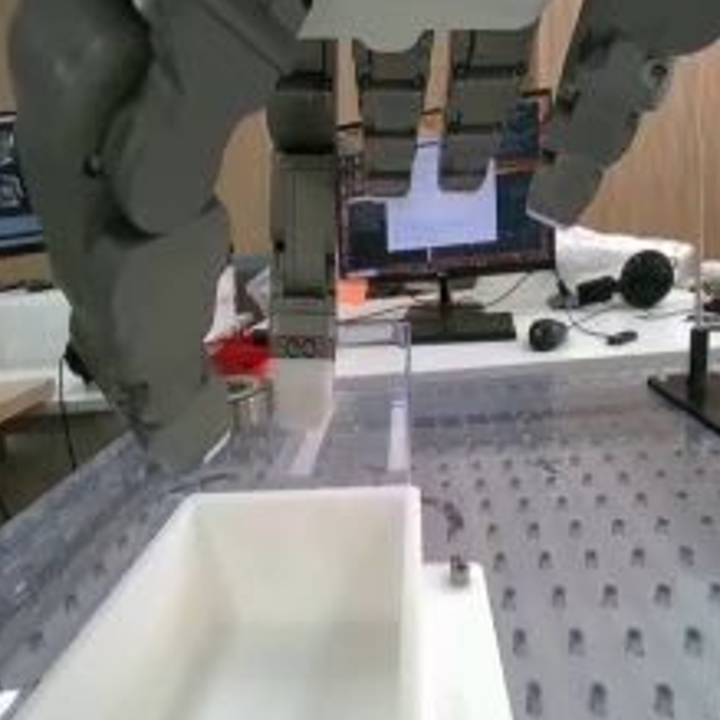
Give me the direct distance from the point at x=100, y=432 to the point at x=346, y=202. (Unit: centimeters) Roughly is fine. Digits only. 69
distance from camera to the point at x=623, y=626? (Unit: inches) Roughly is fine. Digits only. 8
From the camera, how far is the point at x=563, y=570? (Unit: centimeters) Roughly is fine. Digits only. 23
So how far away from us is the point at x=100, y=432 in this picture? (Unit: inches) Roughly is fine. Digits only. 33
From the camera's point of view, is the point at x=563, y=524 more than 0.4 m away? no
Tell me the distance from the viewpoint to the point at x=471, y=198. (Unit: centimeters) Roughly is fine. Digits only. 109
